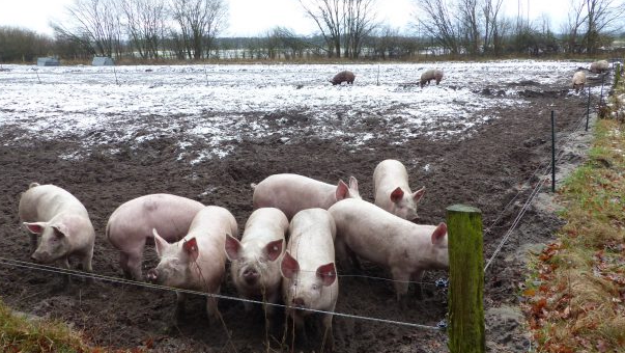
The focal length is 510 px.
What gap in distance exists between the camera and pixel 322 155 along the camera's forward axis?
9.80 metres

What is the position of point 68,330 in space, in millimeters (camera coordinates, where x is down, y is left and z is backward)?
(1171, 1854, -3864)

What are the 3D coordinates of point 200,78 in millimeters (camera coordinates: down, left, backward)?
(-5036, 5755, -26147)

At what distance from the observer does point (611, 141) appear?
31.3ft

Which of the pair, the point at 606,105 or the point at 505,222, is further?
the point at 606,105

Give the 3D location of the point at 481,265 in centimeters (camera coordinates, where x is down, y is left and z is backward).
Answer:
(52, -98, -297)

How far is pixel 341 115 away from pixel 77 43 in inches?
2103

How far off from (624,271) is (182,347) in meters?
4.05

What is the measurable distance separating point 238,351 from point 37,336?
1.48 m

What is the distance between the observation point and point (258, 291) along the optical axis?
429 cm

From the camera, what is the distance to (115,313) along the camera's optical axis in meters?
4.46

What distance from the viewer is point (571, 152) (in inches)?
348

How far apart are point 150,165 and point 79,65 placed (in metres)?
39.9

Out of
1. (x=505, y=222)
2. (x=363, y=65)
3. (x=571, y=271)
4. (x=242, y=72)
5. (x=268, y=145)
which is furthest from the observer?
(x=363, y=65)

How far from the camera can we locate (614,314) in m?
4.10

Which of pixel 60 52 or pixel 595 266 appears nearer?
pixel 595 266

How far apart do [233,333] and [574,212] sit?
4219 millimetres

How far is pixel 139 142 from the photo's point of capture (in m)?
10.4

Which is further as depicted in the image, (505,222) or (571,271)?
(505,222)

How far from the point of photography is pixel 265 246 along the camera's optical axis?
170 inches

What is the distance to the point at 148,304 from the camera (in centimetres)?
471

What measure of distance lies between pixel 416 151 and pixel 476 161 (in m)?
1.25

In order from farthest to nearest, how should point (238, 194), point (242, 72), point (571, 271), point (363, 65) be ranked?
point (363, 65), point (242, 72), point (238, 194), point (571, 271)
